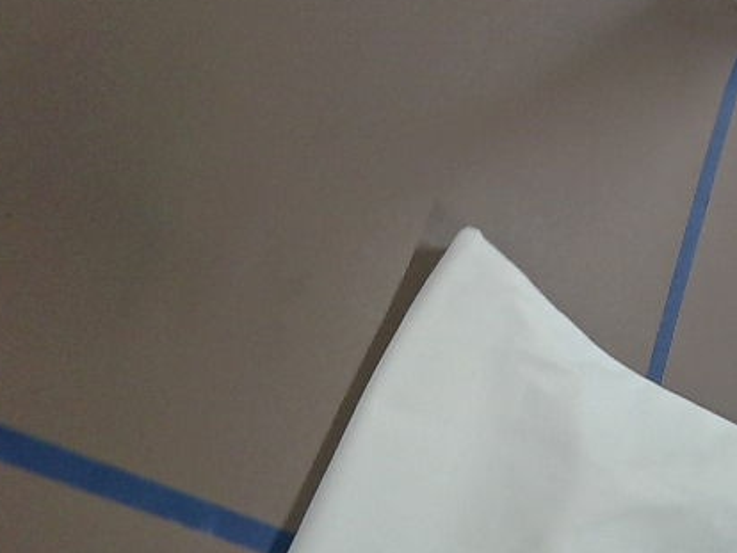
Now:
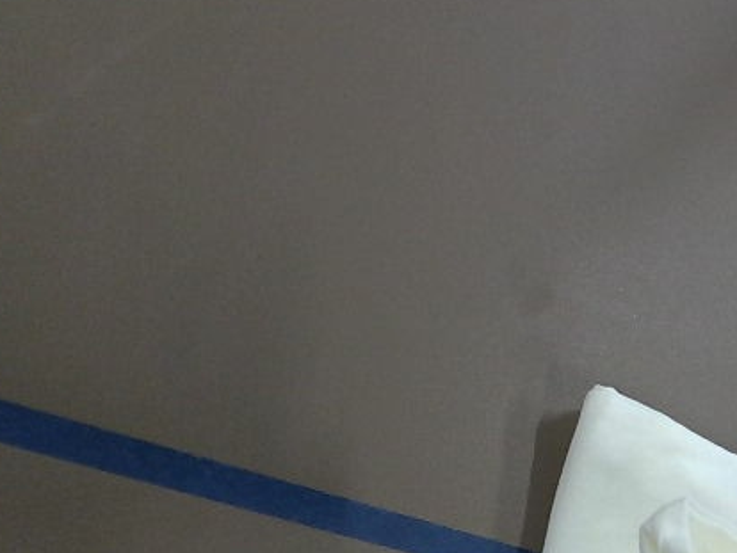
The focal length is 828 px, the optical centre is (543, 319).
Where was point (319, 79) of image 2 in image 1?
[104, 51]
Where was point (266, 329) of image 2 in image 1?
[1, 287]
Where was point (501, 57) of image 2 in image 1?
[300, 56]
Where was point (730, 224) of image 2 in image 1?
[498, 246]
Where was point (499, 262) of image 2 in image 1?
[256, 252]
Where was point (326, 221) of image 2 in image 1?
[84, 191]
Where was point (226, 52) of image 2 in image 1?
[9, 11]
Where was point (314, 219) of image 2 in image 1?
[71, 188]
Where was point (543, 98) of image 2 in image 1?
[336, 102]
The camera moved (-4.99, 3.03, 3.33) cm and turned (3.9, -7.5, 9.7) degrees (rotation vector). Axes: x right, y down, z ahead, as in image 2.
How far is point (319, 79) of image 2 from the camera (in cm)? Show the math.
Match in image 1: (104, 51)
Lens distortion: small
Corrected for the turn = (104, 51) rotated by (-3.9, 7.5, -9.7) degrees = (209, 188)
Disparity in x = 209 - 319 = -110 px
Pixels from centre = 209 - 543 = -334 px
Depth = (focal length * move right - pixels from centre * move ahead) / disparity = (828 * (-4.99) - (-334) * 3.33) / (-110) = (-4131.72 - (-1112.22)) / (-110) = -3019.5 / (-110) = 27.4 cm
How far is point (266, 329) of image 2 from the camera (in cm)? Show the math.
Match in image 1: (1, 287)
Lens distortion: small
Corrected for the turn = (1, 287) rotated by (-3.9, 7.5, -9.7) degrees = (149, 420)
Disparity in x = 149 - 266 = -117 px
Pixels from centre = 149 - 543 = -394 px
Depth = (focal length * move right - pixels from centre * move ahead) / disparity = (828 * (-4.99) - (-394) * 3.33) / (-117) = (-4131.72 - (-1312.02)) / (-117) = -2819.7 / (-117) = 24.1 cm
